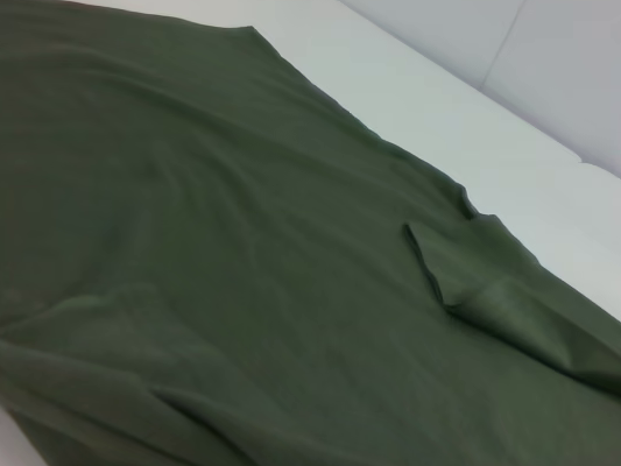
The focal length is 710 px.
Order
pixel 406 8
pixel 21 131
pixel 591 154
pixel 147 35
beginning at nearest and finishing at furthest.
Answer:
pixel 21 131, pixel 147 35, pixel 591 154, pixel 406 8

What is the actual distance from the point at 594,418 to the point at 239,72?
1.478ft

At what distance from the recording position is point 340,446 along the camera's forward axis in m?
0.310

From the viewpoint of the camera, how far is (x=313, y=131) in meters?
0.633

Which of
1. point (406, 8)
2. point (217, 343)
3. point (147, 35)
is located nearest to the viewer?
point (217, 343)

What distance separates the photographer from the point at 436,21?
42.51 inches

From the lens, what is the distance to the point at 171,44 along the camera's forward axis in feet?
2.247

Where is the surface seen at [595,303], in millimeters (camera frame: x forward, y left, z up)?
(551, -219, -54)

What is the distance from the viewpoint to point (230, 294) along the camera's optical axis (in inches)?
14.86

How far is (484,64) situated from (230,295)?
770mm

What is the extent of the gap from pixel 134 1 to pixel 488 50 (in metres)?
0.512

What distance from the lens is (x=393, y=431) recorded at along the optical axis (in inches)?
13.06

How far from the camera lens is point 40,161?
1.384 ft

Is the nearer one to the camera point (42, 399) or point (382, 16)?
point (42, 399)

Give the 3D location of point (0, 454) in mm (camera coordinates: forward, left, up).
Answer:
(245, 107, -77)

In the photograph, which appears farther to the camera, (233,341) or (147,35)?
(147,35)

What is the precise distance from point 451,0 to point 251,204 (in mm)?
712

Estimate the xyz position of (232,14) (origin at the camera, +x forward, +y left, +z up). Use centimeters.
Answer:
(86.8, 9.4, 26.4)

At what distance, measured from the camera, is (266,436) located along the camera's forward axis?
0.286 meters

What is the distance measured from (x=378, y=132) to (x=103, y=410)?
0.485m

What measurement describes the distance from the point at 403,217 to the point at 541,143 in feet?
1.453

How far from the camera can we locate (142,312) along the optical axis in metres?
0.337

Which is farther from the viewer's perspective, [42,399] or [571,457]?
[571,457]
